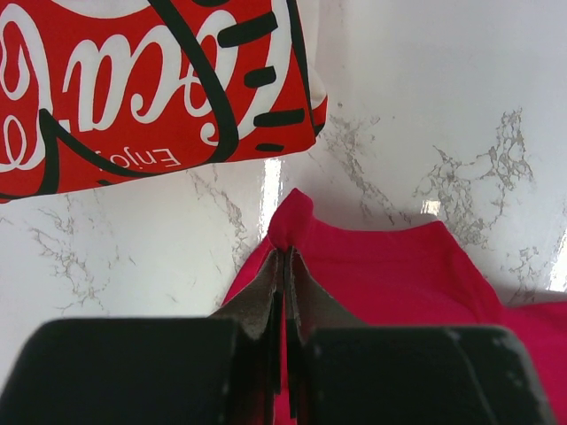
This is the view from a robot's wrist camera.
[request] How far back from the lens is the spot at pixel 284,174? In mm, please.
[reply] 249mm
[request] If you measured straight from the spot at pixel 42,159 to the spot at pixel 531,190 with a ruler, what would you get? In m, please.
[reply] 0.292m
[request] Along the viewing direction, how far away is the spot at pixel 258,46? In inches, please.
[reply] 5.0in
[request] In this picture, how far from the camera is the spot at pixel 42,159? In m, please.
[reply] 0.172m
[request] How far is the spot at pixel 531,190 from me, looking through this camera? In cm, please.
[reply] 23.1cm
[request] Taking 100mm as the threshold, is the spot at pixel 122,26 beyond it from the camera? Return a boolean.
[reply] true
